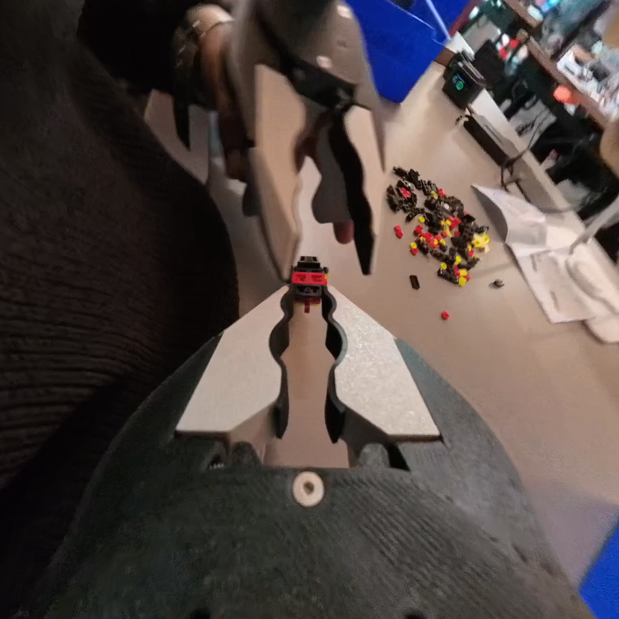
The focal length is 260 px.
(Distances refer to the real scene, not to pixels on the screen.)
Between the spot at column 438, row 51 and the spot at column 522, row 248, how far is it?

34.0 centimeters

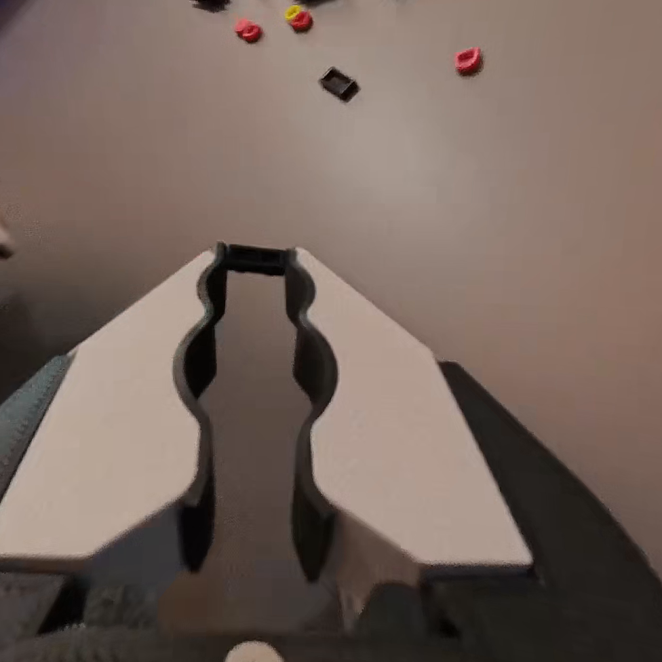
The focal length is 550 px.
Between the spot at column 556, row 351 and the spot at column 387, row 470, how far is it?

8.6 centimeters

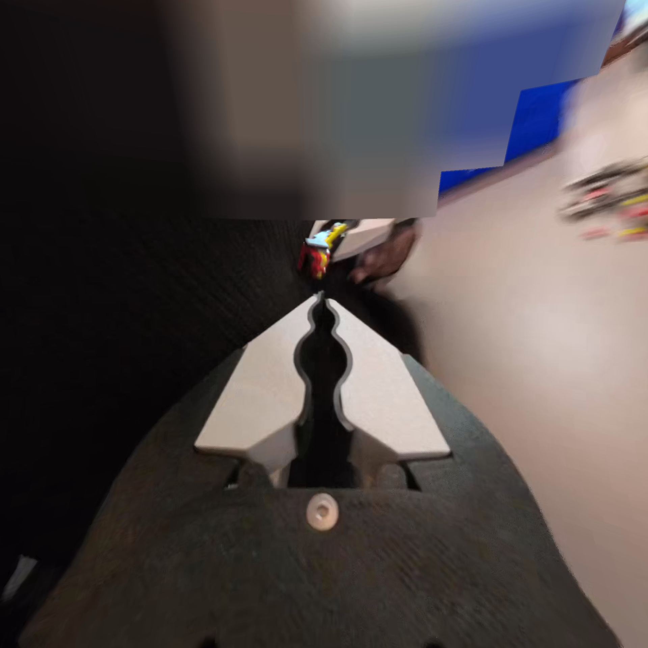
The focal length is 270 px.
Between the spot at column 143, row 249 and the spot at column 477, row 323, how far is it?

27.8 centimeters

